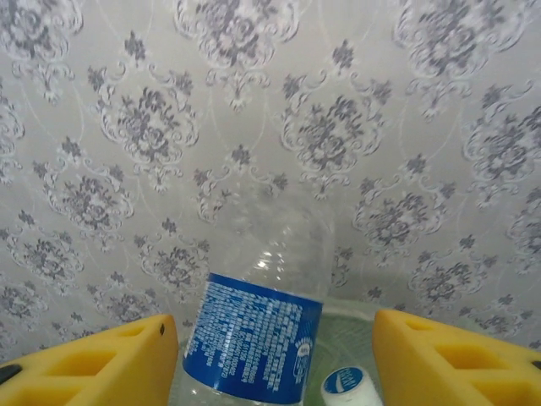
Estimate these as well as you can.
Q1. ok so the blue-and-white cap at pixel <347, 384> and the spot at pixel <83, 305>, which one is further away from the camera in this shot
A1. the spot at pixel <83, 305>

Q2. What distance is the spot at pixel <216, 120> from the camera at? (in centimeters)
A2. 20.6 cm

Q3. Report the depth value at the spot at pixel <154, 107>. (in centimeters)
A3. 20.3 cm

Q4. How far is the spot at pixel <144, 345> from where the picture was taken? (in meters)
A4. 0.073 m

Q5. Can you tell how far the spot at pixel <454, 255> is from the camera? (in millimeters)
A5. 262 mm

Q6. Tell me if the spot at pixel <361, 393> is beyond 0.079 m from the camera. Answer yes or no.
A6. yes

